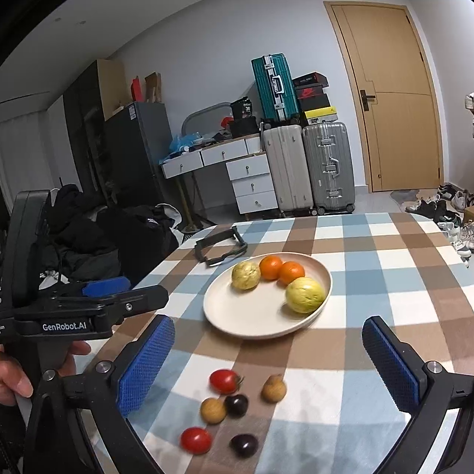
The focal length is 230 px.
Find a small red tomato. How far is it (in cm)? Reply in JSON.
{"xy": [225, 381], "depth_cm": 22.7}
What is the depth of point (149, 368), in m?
0.078
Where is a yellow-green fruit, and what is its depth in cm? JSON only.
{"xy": [304, 294], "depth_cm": 30.4}
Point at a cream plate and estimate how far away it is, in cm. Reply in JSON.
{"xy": [258, 313], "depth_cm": 35.0}
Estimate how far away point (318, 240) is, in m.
0.529
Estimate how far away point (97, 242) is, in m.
0.689
